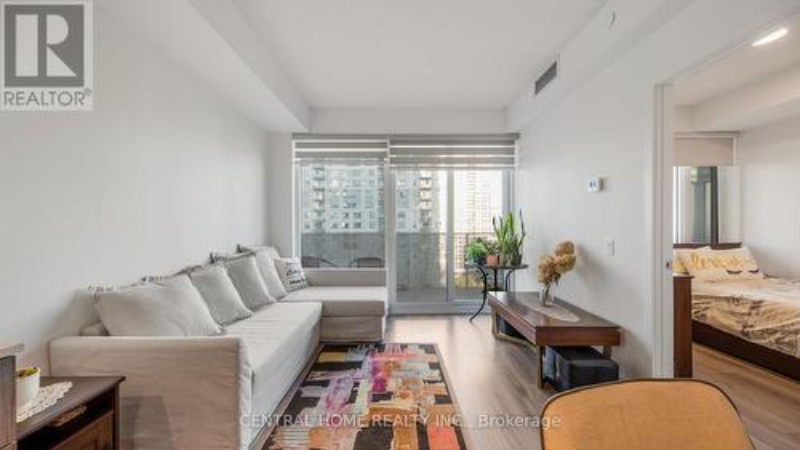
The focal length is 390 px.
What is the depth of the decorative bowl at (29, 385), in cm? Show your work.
Edge pixels: (23, 368), (23, 407)
Actual size ≈ 13.9 cm
Size in pixels = 407 − 368 = 39 px
Distance from the camera = focal length × actual size / size in pixels = 390 × 13.9 / 39 = 139.0 cm
